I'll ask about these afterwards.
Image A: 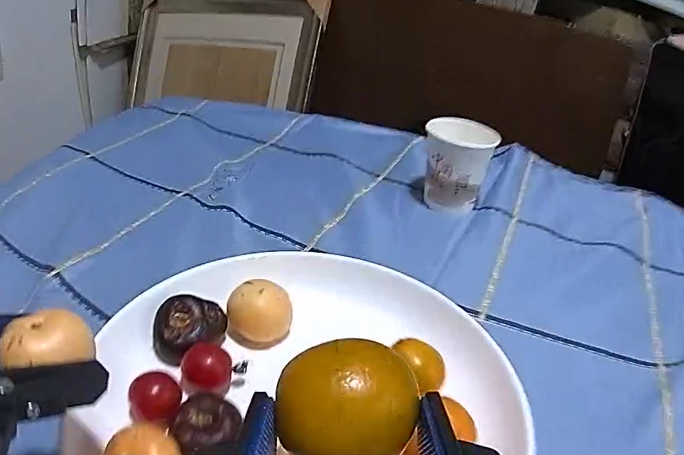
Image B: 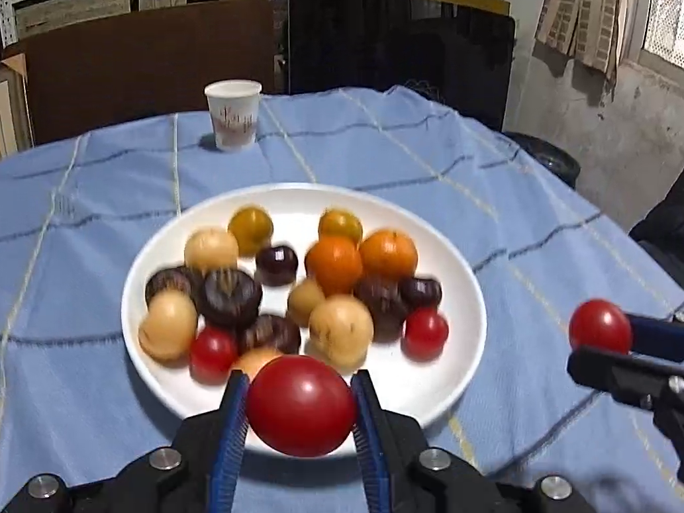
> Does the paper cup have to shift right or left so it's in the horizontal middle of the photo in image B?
right
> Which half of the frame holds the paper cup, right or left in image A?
right
